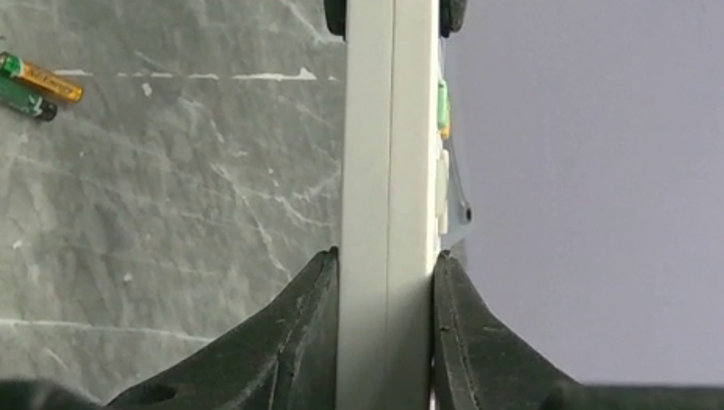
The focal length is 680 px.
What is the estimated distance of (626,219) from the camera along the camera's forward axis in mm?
714

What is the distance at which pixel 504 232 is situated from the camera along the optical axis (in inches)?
31.06

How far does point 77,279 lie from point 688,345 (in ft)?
1.98

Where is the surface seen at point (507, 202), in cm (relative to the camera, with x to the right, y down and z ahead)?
(17.0, -0.3, 78.2)

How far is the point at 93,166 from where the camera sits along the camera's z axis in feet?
1.25

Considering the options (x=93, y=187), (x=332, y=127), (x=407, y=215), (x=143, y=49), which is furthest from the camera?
(x=332, y=127)

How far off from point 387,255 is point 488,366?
45 mm

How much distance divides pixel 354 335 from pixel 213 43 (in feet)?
1.31

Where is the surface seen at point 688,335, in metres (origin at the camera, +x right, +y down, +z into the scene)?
(0.346, 0.138, 0.697)

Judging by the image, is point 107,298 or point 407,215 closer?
point 407,215

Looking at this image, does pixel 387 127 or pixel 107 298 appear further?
pixel 107 298

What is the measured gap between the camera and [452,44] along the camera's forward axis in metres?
0.79

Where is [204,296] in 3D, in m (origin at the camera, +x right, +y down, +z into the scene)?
(-0.101, 0.059, 0.449)

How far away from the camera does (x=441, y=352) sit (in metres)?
0.09

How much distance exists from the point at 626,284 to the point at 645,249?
0.145ft

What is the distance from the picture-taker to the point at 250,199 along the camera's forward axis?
48.9 centimetres

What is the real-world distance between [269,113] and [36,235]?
0.661ft

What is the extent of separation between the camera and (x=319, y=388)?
0.08m

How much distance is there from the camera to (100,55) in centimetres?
38.6

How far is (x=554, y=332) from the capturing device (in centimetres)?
77.4

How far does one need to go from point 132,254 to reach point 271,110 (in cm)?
16.2

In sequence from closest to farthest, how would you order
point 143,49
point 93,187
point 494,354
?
1. point 494,354
2. point 93,187
3. point 143,49

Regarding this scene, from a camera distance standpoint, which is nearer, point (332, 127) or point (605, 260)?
point (332, 127)
